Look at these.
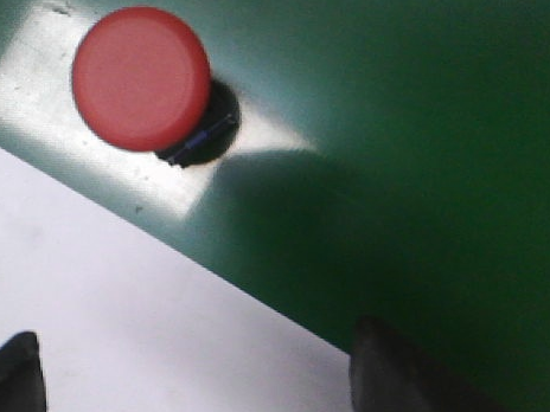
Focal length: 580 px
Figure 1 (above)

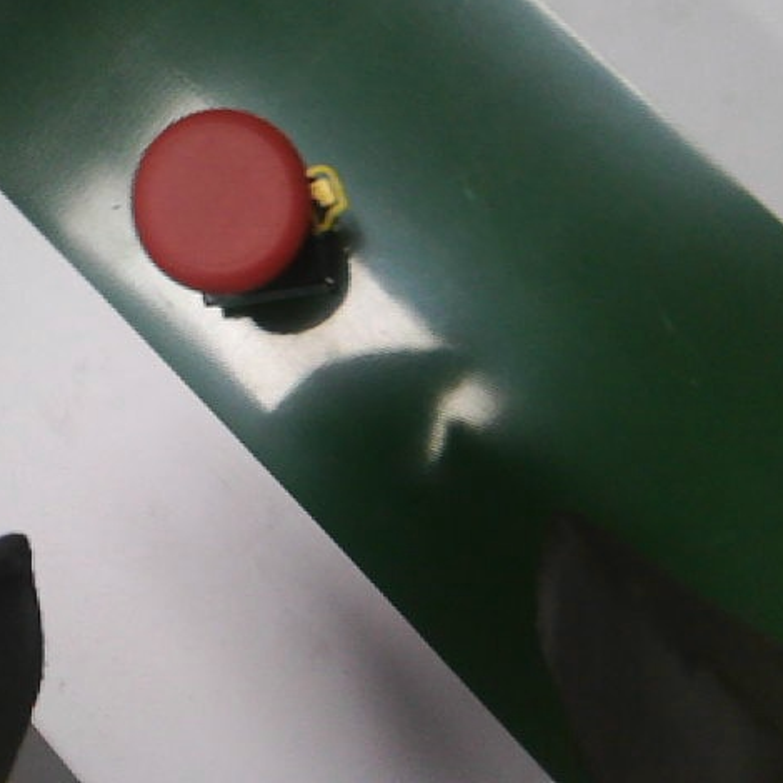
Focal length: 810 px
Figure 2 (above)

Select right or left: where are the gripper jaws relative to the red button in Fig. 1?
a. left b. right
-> b.
